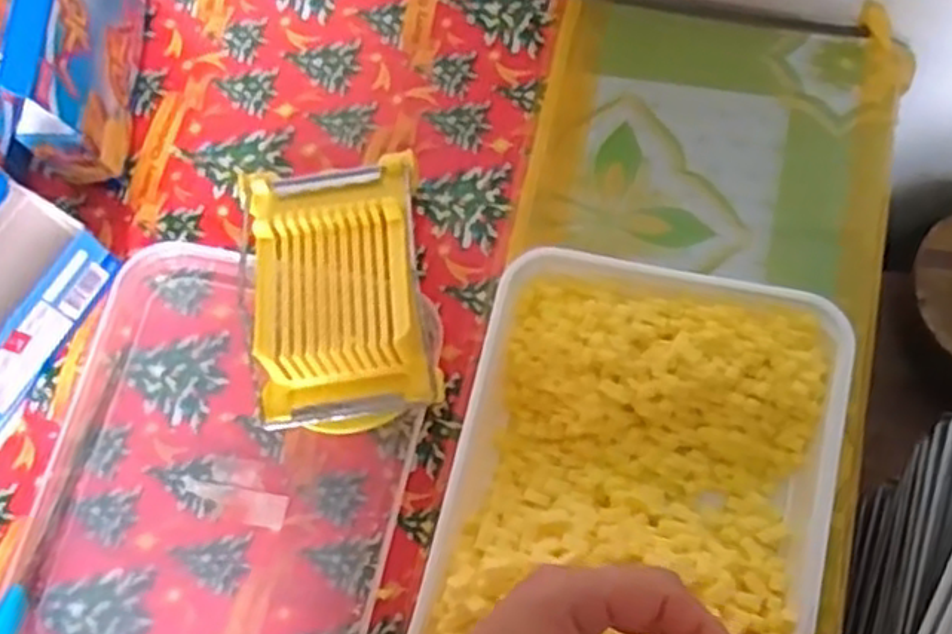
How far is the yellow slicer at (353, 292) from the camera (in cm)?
62.1
